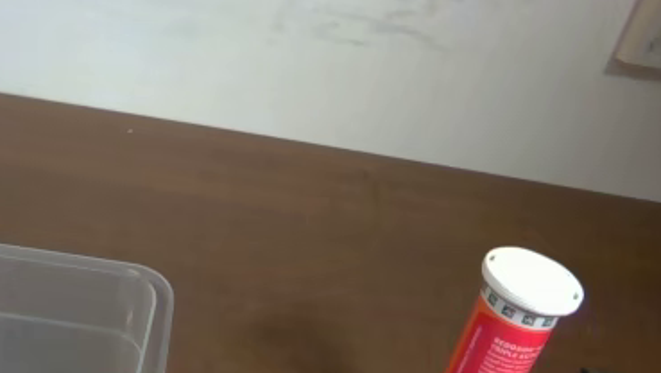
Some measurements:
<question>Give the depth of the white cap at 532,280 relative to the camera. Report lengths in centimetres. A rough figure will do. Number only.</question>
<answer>22</answer>
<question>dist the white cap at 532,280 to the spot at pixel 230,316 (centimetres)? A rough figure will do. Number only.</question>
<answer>21</answer>
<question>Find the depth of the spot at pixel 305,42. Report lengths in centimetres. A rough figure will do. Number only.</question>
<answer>60</answer>
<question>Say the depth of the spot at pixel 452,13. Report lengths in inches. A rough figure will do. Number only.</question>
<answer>24</answer>
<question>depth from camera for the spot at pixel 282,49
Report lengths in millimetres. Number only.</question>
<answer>603</answer>
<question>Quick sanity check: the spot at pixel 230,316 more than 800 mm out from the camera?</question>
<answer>No.</answer>
